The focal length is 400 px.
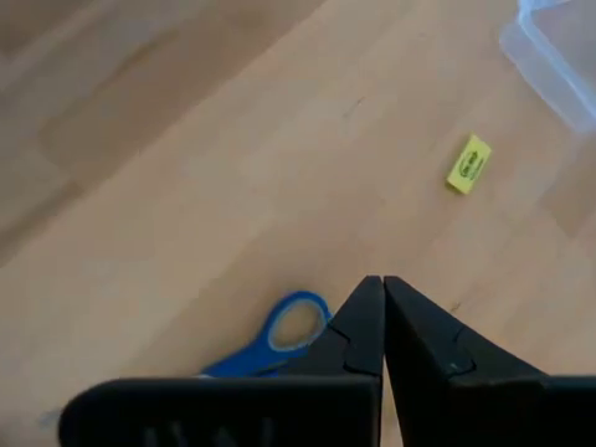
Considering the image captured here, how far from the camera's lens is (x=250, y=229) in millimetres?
275

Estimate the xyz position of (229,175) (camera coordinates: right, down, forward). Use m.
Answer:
(-0.045, -0.032, 0.277)

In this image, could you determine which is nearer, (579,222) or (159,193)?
(159,193)

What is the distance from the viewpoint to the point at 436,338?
67mm

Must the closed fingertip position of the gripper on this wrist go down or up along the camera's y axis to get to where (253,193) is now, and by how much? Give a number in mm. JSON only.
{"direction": "up", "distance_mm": 41}

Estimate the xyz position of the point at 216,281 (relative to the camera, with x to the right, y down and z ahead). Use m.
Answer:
(-0.052, 0.038, 0.269)

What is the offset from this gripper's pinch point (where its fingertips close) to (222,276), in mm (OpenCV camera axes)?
(-70, 15, 162)

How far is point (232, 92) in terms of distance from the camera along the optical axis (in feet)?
0.926

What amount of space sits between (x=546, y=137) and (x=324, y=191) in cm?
20.3

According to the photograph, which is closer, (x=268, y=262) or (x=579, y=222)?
(x=268, y=262)

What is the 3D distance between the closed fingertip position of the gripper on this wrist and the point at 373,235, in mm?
185

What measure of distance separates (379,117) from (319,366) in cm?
26.5

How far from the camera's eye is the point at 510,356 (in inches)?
2.44

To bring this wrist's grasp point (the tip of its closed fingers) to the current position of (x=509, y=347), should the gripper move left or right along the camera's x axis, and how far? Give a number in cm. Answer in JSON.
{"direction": "right", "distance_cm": 14.5}

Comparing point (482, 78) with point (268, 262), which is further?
point (482, 78)

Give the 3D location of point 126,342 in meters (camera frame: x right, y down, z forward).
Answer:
(-0.105, 0.073, 0.257)

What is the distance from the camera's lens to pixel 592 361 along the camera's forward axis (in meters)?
0.310

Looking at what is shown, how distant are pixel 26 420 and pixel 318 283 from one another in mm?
187

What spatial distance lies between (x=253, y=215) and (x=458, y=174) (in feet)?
0.527

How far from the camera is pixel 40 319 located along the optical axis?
0.251 m

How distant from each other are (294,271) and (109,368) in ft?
0.415

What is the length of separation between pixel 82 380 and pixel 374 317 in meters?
0.236

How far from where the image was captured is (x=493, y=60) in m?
0.320

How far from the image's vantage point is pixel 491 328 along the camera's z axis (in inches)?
11.71

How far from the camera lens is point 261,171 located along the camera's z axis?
0.280m
